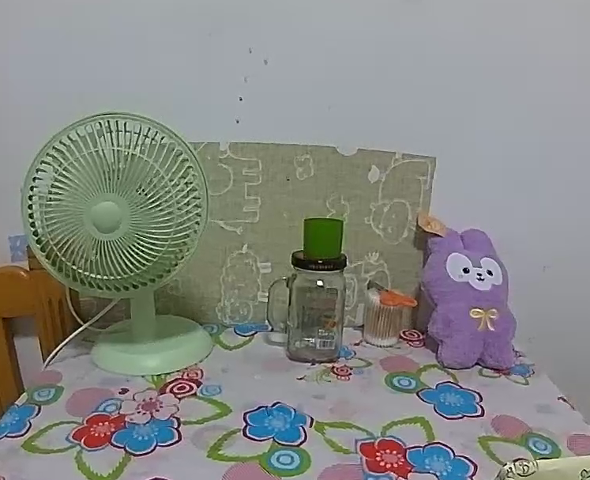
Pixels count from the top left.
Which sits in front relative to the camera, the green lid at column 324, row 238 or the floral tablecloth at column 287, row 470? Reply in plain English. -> That's the floral tablecloth.
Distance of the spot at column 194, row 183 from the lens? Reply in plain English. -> Depth: 526 mm.
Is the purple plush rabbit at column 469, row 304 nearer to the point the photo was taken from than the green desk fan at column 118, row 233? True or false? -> False
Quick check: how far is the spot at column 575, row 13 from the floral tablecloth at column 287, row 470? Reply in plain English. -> Around 848 mm, point to point.
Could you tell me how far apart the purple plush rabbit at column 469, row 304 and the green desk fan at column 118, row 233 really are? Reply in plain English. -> Roughly 467 mm in a straight line.
